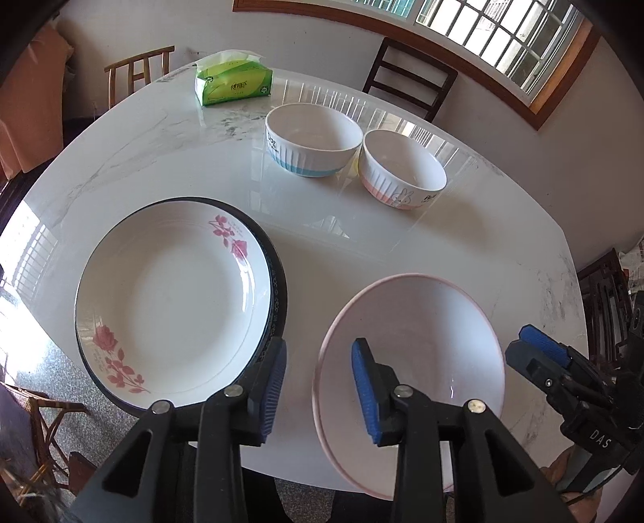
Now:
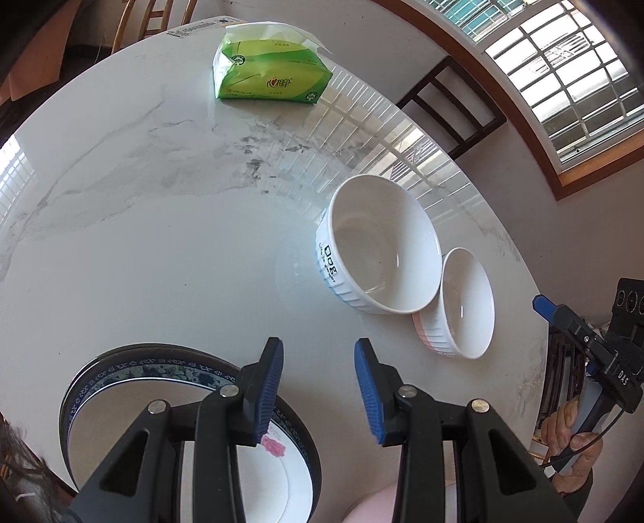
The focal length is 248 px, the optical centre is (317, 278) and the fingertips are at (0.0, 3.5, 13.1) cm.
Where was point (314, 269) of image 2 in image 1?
[273, 162]
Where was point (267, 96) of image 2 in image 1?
[234, 96]
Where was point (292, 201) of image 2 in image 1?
[259, 140]
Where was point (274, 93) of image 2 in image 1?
[238, 93]
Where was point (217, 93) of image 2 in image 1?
[202, 102]
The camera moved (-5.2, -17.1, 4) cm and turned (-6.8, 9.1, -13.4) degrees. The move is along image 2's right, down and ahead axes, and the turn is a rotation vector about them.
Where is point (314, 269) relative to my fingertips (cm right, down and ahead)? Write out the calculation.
In image 1: (273, 162)
Lens distortion: too large to triangulate
Estimated depth ≈ 20.9 cm
Right of the camera = (x − centre x) × depth ÷ focal length = (314 − 317) × 20.9 ÷ 248 = -0.3 cm
Down from the camera = (y − centre y) × depth ÷ focal length = (269 − 278) × 20.9 ÷ 248 = -0.8 cm
From the fingertips = (right, down, depth) − fingertips = (-0.3, -0.8, 20.9) − (0.0, 3.5, 13.1) = (-0.3, -4.3, 7.8) cm
Is that point where the fingertips would close? no
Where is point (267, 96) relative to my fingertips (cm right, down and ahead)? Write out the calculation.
In image 1: (234, 96)
Lens distortion: too large to triangulate
Estimated depth ≈ 22.5 cm
Right of the camera ≈ -5.8 cm
Down from the camera ≈ -21.1 cm
From the fingertips = (right, down, depth) − fingertips = (-5.8, -21.1, 22.5) − (0.0, 3.5, 13.1) = (-5.8, -24.6, 9.4) cm
Is that point where the fingertips would close? no
